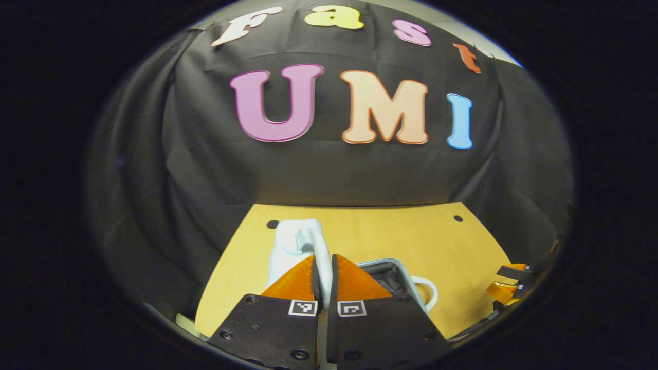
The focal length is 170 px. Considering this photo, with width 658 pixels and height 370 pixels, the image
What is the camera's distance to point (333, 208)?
27.28 inches

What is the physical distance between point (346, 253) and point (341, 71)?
2.135ft

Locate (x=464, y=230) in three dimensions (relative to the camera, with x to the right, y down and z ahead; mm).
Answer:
(594, 207, 512)

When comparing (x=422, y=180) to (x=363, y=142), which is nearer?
(x=363, y=142)

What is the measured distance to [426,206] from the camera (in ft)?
2.266

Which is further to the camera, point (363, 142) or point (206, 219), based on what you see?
point (206, 219)

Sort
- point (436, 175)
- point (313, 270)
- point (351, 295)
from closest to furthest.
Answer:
1. point (351, 295)
2. point (313, 270)
3. point (436, 175)

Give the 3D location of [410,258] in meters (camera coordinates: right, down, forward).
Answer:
(0.267, 0.257, 0.439)

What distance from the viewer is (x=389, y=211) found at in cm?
66.8

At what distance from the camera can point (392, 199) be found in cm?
68.1

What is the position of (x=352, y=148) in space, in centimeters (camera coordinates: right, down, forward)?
(8.2, -15.7, 54.3)

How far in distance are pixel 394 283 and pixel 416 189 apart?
470 mm

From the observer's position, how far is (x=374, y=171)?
23.58 inches

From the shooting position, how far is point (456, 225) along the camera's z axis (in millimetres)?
547

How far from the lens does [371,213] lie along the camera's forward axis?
66.4 cm

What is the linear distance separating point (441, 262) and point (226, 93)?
99.1cm

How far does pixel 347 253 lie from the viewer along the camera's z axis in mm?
480

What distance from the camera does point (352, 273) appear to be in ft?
0.338

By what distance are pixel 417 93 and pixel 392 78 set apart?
4.39 inches

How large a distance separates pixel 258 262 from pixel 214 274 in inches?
6.35

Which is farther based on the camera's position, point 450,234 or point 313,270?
point 450,234

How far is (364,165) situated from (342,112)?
0.228 m

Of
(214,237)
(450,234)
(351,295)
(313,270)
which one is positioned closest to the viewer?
(351,295)
